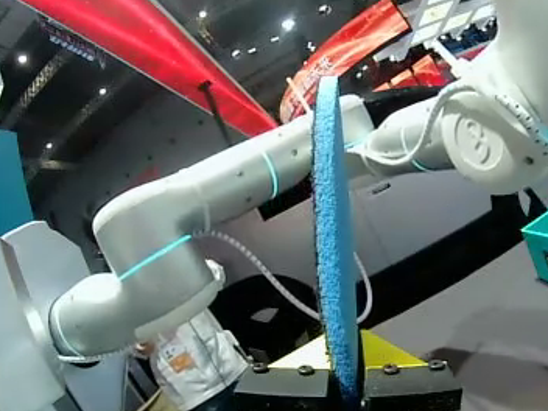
Between the surface at [98, 184] and the surface at [150, 316], the one more in the foreground is the surface at [150, 316].
The surface at [421, 3] lies at roughly 5.97 m from the camera.
From where the picture was taken, the surface at [172, 352] is about 1.24 m away.
The surface at [279, 39] is at a depth of 6.64 m.
Looking through the camera, the surface at [477, 281] is about 0.82 m away.
Measured in 3D, the distance from the surface at [172, 352] to the surface at [150, 316] is 0.99 m.
Relative to the camera, the surface at [221, 56] sits at a depth of 6.64 m.
